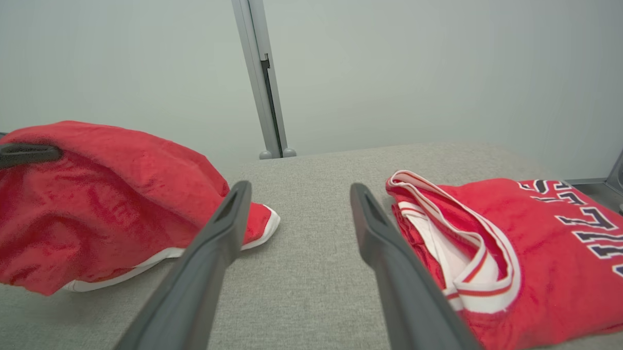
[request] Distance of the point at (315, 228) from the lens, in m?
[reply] 0.271 m
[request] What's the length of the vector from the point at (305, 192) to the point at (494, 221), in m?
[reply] 0.203 m
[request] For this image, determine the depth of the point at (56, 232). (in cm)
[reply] 16.9 cm
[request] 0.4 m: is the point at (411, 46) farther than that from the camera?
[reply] Yes
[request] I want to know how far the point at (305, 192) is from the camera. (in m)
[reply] 0.333 m
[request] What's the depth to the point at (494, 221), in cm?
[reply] 22.9 cm
